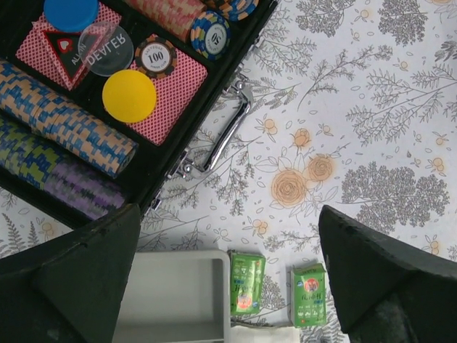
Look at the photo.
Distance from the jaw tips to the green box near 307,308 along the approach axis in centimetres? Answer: 1.8 centimetres
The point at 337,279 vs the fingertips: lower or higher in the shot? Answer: lower
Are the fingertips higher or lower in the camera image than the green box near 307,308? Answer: higher
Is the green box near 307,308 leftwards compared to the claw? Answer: no
